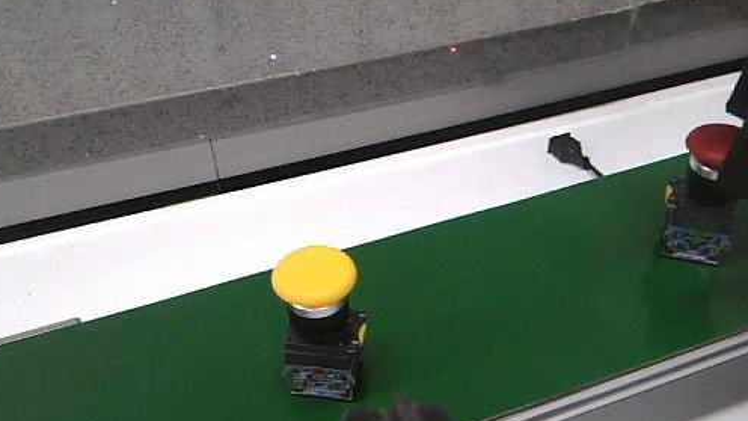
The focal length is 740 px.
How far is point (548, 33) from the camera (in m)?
0.612
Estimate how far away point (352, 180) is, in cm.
62.2
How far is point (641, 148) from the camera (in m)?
0.642
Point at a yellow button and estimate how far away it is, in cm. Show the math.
Position in the image: (315, 275)
Edge pixels: (272, 277), (356, 277)
Size in pixels = 356 − 272 = 84 px
Physical size ≈ 3.6 cm
Depth = focal length × physical size ÷ size in pixels = 740 × 3.6 ÷ 84 = 31.7 cm
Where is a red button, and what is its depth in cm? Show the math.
Position in the image: (711, 142)
Edge pixels: (699, 161), (718, 123)
Size in pixels = √((718 − 699)² + (161 − 123)²) = 42 px
Physical size ≈ 2.3 cm
Depth = focal length × physical size ÷ size in pixels = 740 × 2.3 ÷ 42 = 40.5 cm
